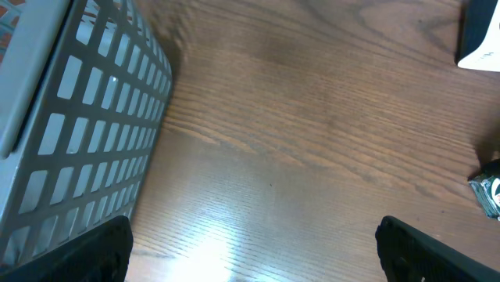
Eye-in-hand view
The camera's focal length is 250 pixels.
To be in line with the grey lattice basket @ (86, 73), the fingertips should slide 0.111 m left.
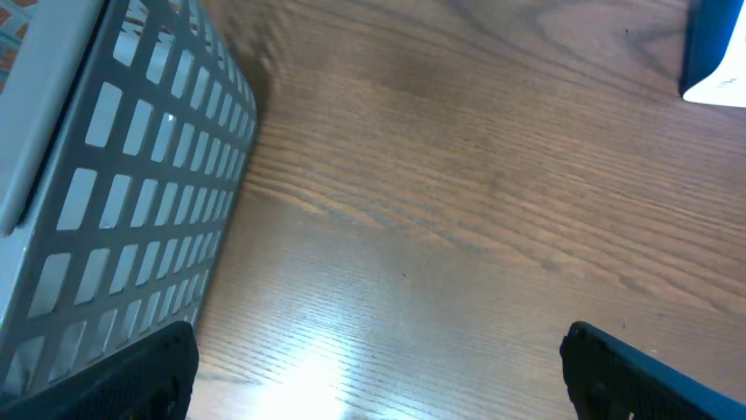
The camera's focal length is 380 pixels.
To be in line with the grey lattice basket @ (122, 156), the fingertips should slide 0.118 m left.
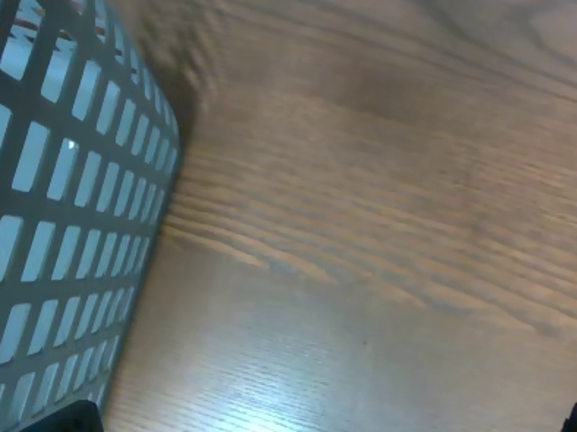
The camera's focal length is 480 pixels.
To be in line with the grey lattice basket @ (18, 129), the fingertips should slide 0.112 m left.
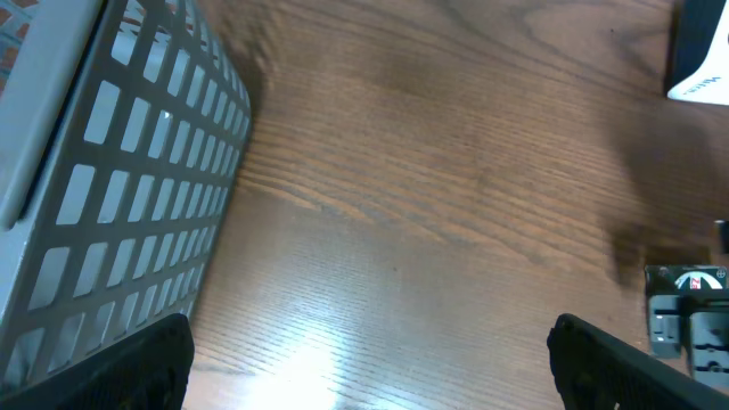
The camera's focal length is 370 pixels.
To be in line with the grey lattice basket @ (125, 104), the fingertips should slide 0.111 m left.
